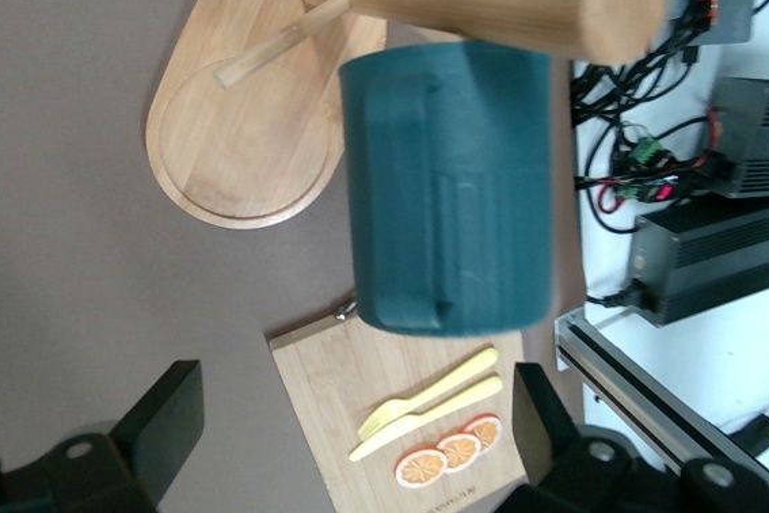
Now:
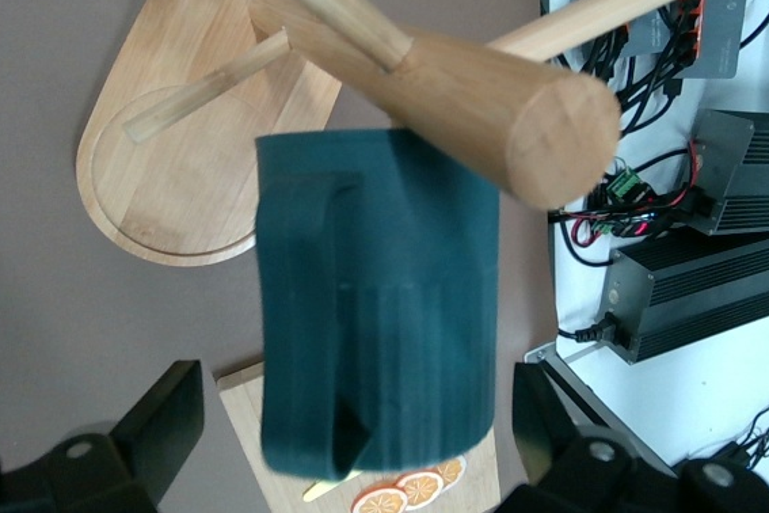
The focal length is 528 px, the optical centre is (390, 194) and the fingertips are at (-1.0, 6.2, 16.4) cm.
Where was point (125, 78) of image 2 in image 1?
[189, 51]
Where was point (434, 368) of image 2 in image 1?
[503, 248]
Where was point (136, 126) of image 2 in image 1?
[225, 72]
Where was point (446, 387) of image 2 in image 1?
[514, 265]
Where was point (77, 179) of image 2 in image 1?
[147, 147]
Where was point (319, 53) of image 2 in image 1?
out of view
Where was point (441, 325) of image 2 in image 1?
[508, 210]
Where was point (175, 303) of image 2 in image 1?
[231, 266]
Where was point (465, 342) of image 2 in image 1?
[527, 228]
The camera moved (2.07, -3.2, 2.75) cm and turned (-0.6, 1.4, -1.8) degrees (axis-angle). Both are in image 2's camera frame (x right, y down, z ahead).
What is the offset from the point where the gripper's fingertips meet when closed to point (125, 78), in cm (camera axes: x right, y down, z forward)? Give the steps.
Match in image 1: (189, 51)
Lens distortion: small
Corrected for the turn = (189, 51) rotated by (0.6, -1.4, 1.8) degrees = (178, 37)
Parallax in x = 178 - 125 = 53 px
Pixels from centre = 178 - 390 = -212 px
Depth = (focal length · move right - pixels from centre · move ahead) / parallax = (528 · 2.07 - (-212) · 2.75) / 53 = (1092.96 - (-583)) / 53 = 1675.96 / 53 = 31.6 cm
Right of the camera ≈ -16.1 cm
Down from the camera ≈ -7.0 cm
Offset = (right, down, depth) - fingertips = (-16.1, -7.0, 31.6) - (-1.0, 6.2, 16.4) = (-15.1, -13.2, 15.2) cm
If I closed now, would that point be between the fingertips? no
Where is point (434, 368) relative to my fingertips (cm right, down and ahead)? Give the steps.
Match in image 1: (503, 248)
Lens distortion: small
Corrected for the turn = (503, 248) rotated by (0.6, -1.4, 1.8) degrees = (488, 245)
Parallax in y = 245 - 368 = -123 px
Pixels from centre = 245 - 194 = 51 px
Depth = (focal length · move down - pixels from centre · move ahead) / parallax = (528 · (-3.2) - 51 · 2.75) / (-123) = (-1689.6 - 140.25) / (-123) = -1829.85 / (-123) = 14.9 cm
Right of the camera = (x - centre x) · depth / focal length = (434 - 390) · 14.9 / 528 = 1.2 cm
Down from the camera = (y - centre y) · depth / focal length = (368 - 194) · 14.9 / 528 = 4.9 cm
Offset = (right, down, depth) - fingertips = (1.2, 4.9, 14.9) - (-1.0, 6.2, 16.4) = (2.2, -1.3, -1.5) cm
If I closed now, would that point be between the fingertips? maybe
